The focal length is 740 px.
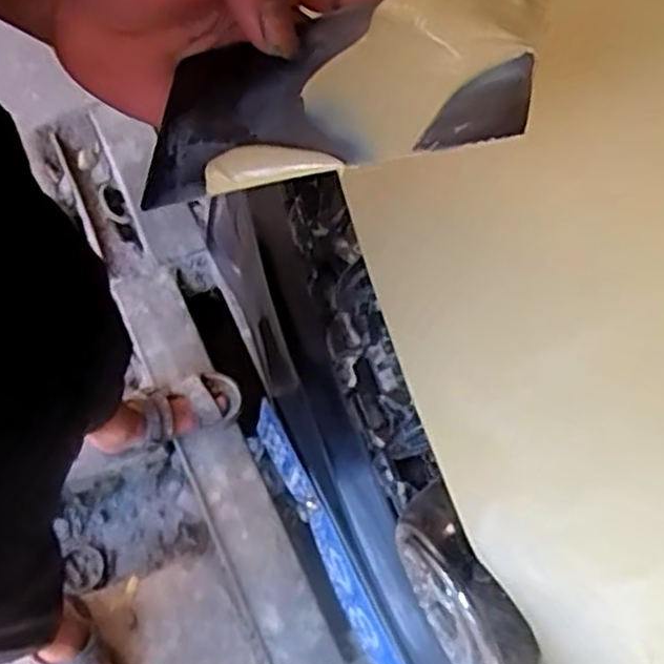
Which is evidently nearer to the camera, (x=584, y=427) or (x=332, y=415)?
(x=584, y=427)

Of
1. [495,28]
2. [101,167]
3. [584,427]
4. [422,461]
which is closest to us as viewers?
[495,28]

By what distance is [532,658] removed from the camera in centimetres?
39.3

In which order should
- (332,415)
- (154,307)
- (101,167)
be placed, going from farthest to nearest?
(101,167), (154,307), (332,415)

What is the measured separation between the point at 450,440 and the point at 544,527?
5.6cm

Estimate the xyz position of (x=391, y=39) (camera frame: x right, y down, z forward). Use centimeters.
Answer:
(1.8, -9.2, 23.2)

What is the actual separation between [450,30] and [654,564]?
22.8 cm

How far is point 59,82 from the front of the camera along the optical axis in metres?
1.515

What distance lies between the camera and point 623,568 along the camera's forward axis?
31.4 cm

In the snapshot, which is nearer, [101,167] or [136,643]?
[136,643]

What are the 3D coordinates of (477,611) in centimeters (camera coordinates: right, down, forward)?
(7.7, 14.8, 39.5)

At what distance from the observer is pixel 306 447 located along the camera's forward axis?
0.694 m

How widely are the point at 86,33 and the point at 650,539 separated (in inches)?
11.94

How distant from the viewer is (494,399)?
0.350 metres

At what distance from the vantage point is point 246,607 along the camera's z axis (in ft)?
3.979

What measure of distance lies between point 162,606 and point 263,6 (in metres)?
1.126

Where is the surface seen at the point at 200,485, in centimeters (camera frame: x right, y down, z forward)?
(-22.9, 26.7, 129.3)

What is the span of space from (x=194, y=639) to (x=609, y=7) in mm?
1102

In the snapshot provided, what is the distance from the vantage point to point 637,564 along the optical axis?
0.313m

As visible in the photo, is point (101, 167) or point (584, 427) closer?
point (584, 427)

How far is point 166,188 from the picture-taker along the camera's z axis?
9.96 inches

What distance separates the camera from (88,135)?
1.523 m

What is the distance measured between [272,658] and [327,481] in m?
0.629
